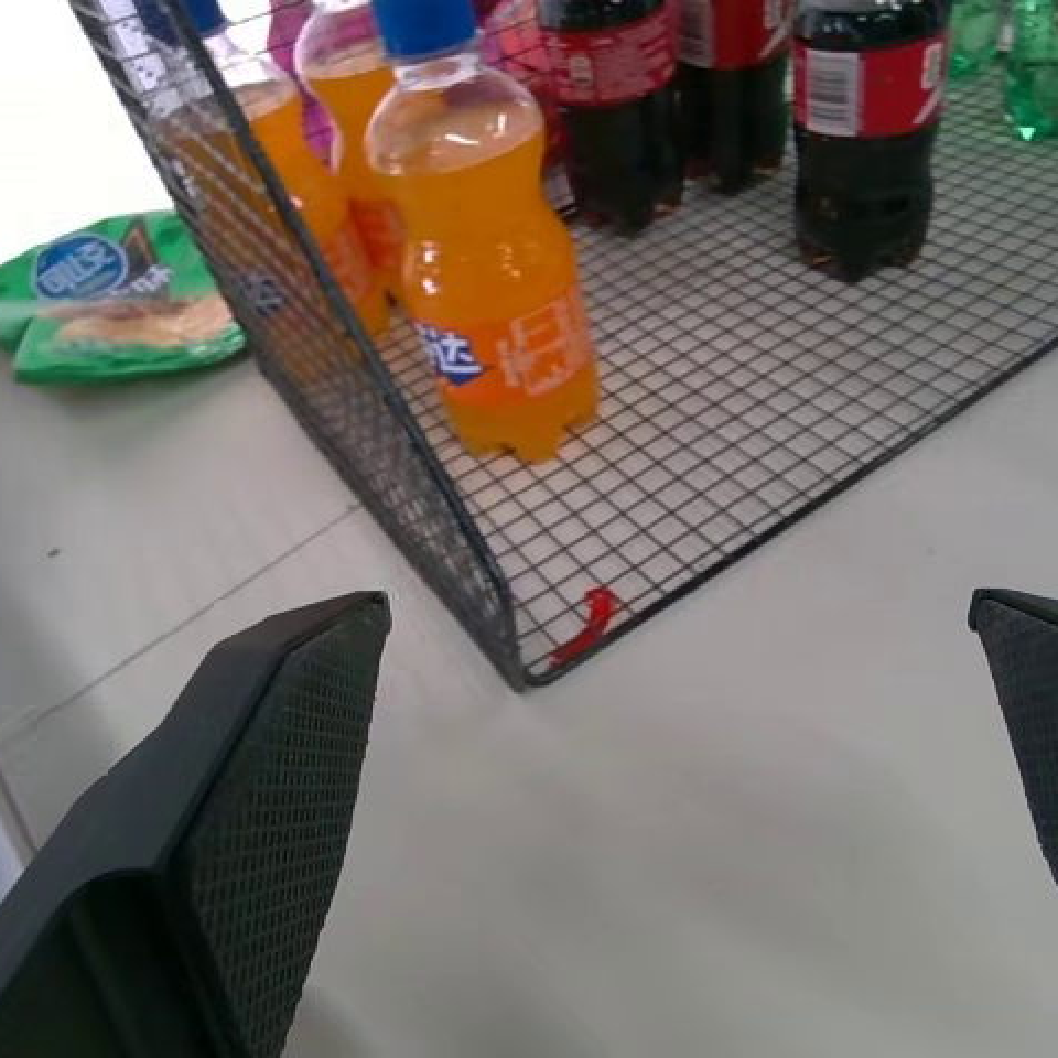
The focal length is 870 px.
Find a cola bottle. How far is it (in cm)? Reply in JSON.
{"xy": [869, 56], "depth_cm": 31.9}
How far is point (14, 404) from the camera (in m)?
0.443
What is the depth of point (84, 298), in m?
0.479
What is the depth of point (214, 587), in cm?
32.0
